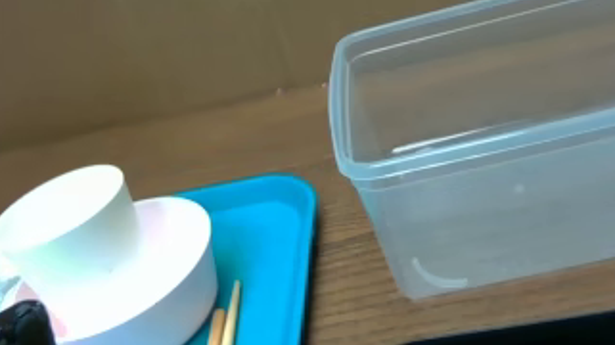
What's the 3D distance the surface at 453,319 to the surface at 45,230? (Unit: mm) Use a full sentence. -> The distance of the surface at 453,319 from the surface at 45,230 is about 228 mm.
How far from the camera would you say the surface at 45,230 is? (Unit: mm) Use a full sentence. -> The surface at 45,230 lies at roughly 359 mm from the camera.
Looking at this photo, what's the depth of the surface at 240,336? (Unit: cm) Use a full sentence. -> Measured from the camera, the surface at 240,336 is 36.9 cm away.
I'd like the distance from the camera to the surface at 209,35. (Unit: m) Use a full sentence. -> Seen from the camera, the surface at 209,35 lies at a depth of 0.631 m.
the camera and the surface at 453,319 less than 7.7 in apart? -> no
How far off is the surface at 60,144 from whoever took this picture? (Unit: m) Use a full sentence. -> Relative to the camera, the surface at 60,144 sits at a depth of 0.713 m.
